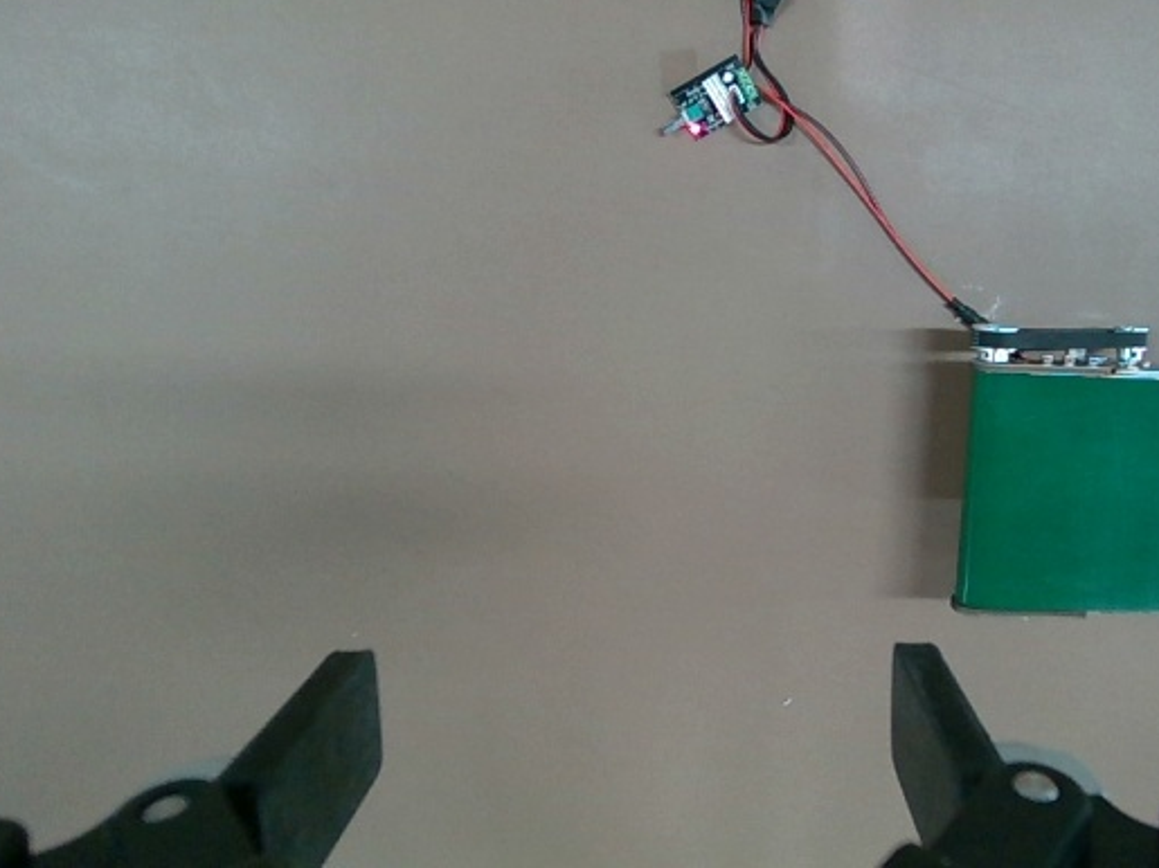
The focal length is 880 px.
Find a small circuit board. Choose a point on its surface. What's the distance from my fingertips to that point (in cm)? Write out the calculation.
Where the fingertips would meet: at (641, 667), depth: about 16.4 cm
Small circuit board: at (721, 93), depth: about 55.2 cm
Forward = object depth - fingertip depth = 55.2 - 16.4 = 38.8 cm
Right of the fingertips: about 2.6 cm
Down from the fingertips: about -21.8 cm
Straight-line distance = sqrt(forward^2 + right^2 + down^2) = sqrt(38.8^2 + 2.6^2 + (-21.8)^2) = 44.6 cm
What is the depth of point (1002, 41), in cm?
56.4
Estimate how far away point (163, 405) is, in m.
0.575
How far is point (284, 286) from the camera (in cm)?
56.8
